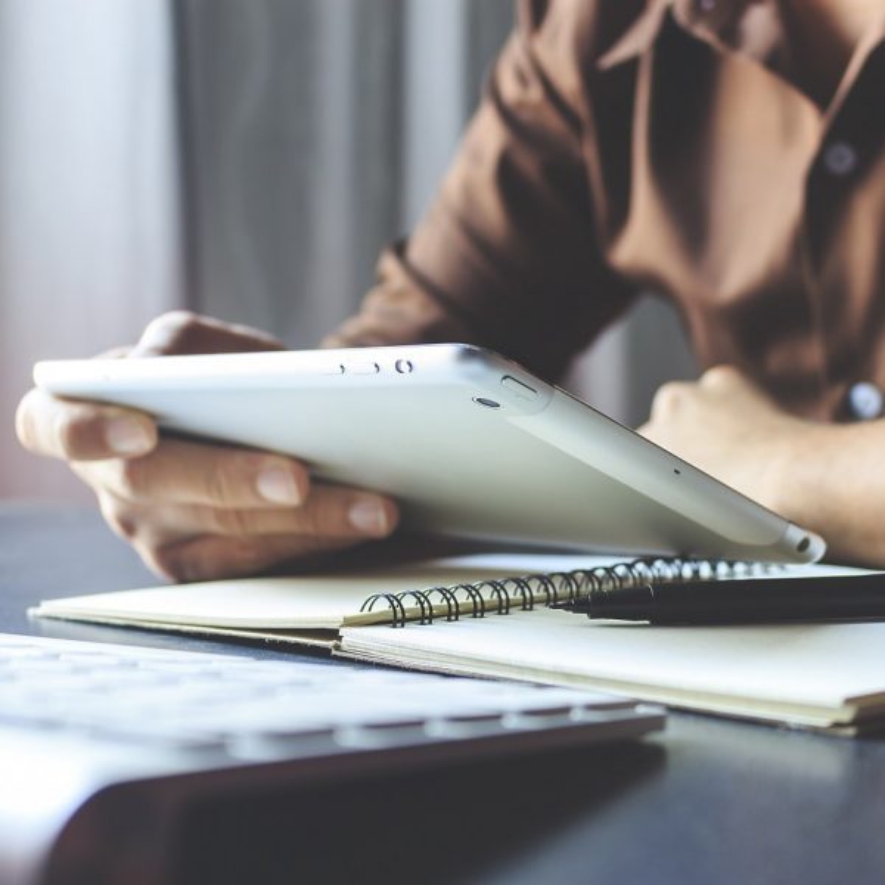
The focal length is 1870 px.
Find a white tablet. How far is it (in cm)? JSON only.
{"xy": [447, 444], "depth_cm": 62.1}
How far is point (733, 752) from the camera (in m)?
0.481
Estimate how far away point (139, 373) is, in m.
0.651
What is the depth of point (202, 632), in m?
0.617
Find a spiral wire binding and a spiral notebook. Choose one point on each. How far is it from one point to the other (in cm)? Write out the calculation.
Spiral wire binding: at (555, 586), depth ≈ 63.4 cm
Spiral notebook: at (534, 632), depth ≈ 56.8 cm
Offset across the image ≈ 1.3 cm
Depth offset = 63.4 - 56.8 = 6.6 cm
Total distance = √(offset across the image² + depth offset²) = √(1.3² + 6.6²) = 6.7 cm
